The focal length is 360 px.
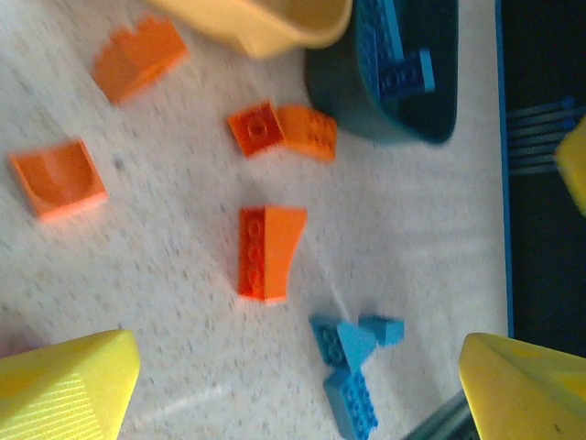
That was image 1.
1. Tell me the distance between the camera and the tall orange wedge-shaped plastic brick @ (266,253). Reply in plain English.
I'd say 23 cm.
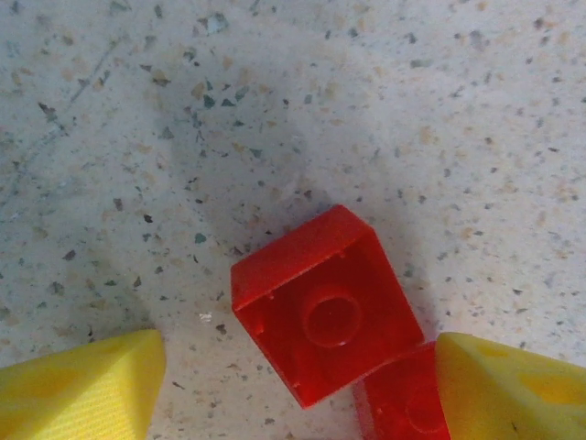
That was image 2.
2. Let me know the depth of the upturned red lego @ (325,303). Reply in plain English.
7 cm, roughly.
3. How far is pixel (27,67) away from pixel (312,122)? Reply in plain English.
Looks like 6 cm.
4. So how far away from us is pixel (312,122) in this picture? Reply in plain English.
It's 8 cm away.
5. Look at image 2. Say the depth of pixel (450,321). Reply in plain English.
Estimated at 11 cm.
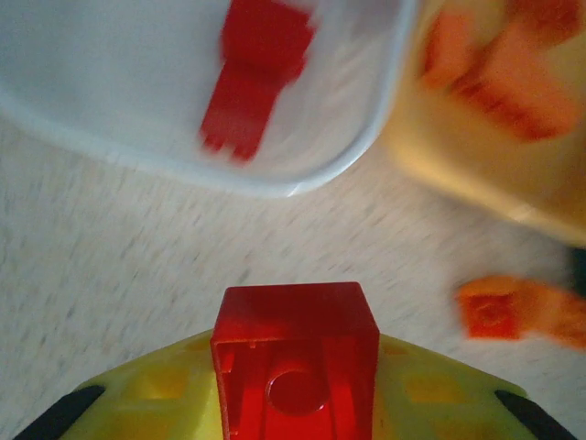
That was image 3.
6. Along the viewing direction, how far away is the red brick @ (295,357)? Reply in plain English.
7 cm from the camera.
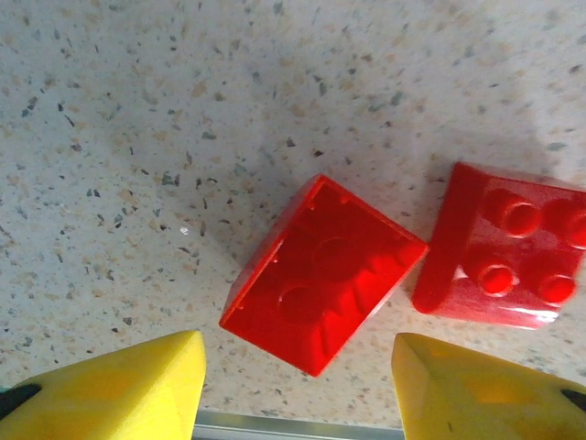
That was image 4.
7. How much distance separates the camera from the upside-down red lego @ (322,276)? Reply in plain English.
9 cm.
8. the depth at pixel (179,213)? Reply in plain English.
Its depth is about 11 cm.
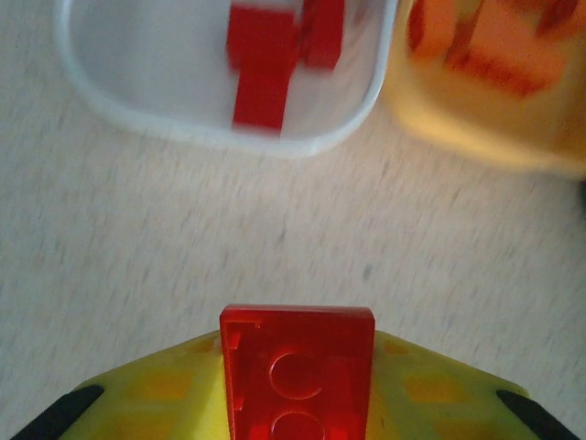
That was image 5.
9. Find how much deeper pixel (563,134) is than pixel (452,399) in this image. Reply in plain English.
Pixel (563,134) is farther by 19 cm.
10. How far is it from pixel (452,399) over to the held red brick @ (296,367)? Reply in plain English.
Close to 3 cm.
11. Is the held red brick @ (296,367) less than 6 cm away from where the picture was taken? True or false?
false
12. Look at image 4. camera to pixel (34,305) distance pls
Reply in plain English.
The camera is 12 cm from pixel (34,305).
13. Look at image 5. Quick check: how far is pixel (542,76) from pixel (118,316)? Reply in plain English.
roughly 31 cm
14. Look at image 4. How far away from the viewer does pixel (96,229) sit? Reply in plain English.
Estimated at 11 cm.
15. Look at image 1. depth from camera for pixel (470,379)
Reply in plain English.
Close to 9 cm.
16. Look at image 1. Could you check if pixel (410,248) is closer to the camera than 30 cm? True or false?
false
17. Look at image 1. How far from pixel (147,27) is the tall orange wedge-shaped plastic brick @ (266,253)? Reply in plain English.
That's roughly 14 cm.
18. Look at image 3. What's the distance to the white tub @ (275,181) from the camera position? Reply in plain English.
Roughly 14 cm.
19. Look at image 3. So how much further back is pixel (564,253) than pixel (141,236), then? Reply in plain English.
5 cm behind.
